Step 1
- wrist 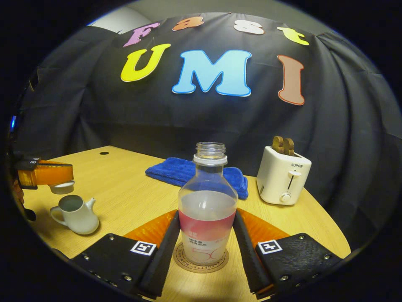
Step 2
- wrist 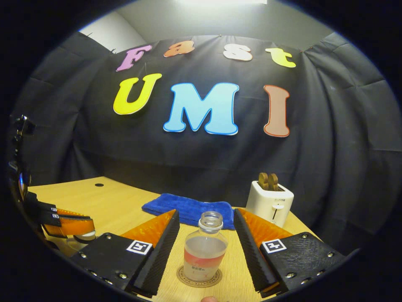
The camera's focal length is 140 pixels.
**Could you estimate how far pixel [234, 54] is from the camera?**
It's roughly 59.7cm from the lens.

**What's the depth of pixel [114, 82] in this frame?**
68.9cm.

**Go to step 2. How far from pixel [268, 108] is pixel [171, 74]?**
I get 55.4cm.

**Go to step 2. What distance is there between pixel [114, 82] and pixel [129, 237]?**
Around 105.6cm.

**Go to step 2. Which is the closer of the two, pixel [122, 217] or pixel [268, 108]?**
Pixel [122, 217].

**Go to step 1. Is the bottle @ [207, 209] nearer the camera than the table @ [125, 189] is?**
yes

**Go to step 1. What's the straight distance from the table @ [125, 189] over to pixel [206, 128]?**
38.6cm or so.

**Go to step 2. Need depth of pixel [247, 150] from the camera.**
Estimated at 53.6cm.

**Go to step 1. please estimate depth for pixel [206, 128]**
I'd estimate 53.1cm.

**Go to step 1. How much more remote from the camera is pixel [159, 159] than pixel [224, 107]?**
The gap is 9.6cm.

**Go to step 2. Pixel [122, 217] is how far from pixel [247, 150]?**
Straight line: 55.9cm.

